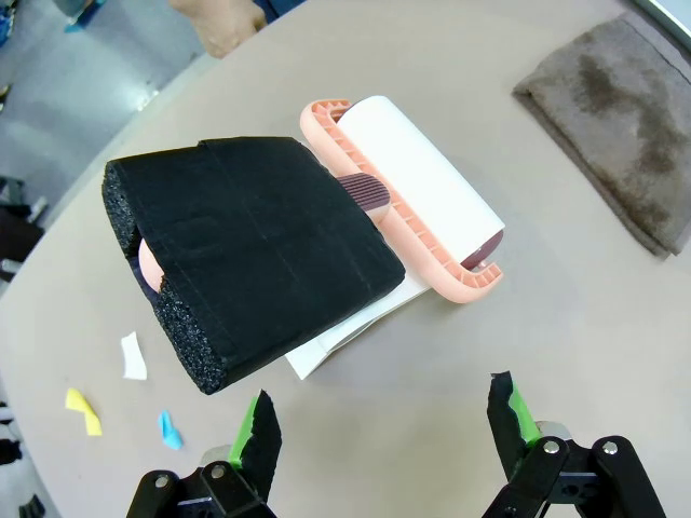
Need to know the nearer one: the lint roller at (421, 189) or the point at (149, 37). Tell me briefly. The lint roller at (421, 189), by the look of it.
Need to know the nearer one: the point at (373, 200) or the point at (58, 343). Tell me briefly. The point at (373, 200), by the look of it.
Need to know the nearer one: the point at (57, 122) or the point at (200, 79). Tell me briefly. The point at (200, 79), by the look of it.
